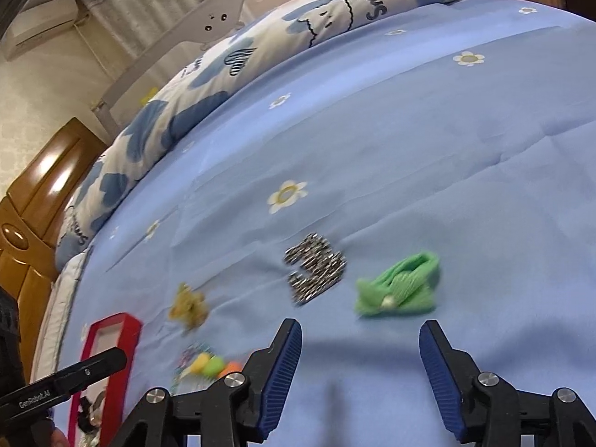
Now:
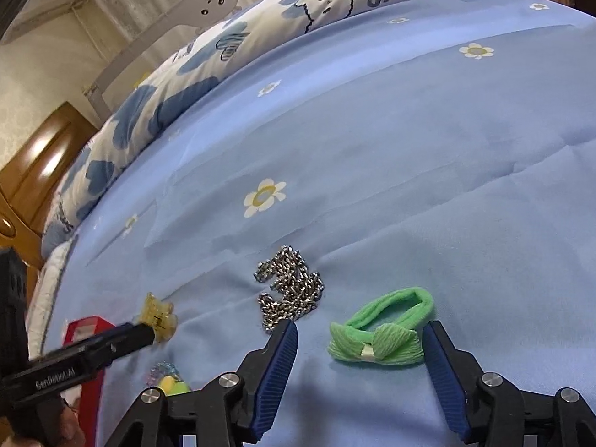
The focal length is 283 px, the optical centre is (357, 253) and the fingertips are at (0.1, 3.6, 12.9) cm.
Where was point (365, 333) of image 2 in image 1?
[385, 288]
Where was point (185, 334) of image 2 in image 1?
[217, 317]
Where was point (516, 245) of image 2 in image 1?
[506, 217]
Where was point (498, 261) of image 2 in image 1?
[492, 229]
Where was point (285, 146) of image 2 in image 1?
[302, 151]
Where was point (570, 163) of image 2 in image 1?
[550, 150]
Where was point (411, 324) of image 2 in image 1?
[422, 274]
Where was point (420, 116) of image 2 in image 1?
[421, 120]
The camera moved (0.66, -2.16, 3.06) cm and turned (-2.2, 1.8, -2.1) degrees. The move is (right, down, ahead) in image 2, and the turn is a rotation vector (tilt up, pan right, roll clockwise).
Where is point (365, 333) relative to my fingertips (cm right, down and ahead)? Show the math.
Match in image 1: (385, 288)
Lens distortion: small
With the camera's turn undone = (385, 288) rotated by (2.2, -1.8, 2.1) degrees = (375, 278)
Parallax in y = 278 - 333 = -55 px
Pixels from centre = 278 - 253 = 25 px
Depth = (focal length × move down - pixels from centre × move ahead) / parallax = (283 × (-2.16) - 25 × 3.06) / (-55) = (-611.28 - 76.5) / (-55) = -687.78 / (-55) = 12.5 cm
Right of the camera ≈ 0.3 cm
Down from the camera ≈ 3.7 cm
From the fingertips = (right, down, depth) - fingertips = (0.3, 3.7, 12.5) - (0.1, 3.6, 12.9) = (0.2, 0.1, -0.4) cm
Between the fingers? yes
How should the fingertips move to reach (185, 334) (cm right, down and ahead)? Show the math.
Match in image 1: (217, 317)
Lens distortion: too large to triangulate
Depth by eye ≈ 18.9 cm
Right of the camera ≈ -13.8 cm
Down from the camera ≈ 6.5 cm
From the fingertips = (right, down, depth) - fingertips = (-13.8, 6.5, 18.9) - (0.1, 3.6, 12.9) = (-13.9, 2.9, 6.0) cm
Between the fingers? no
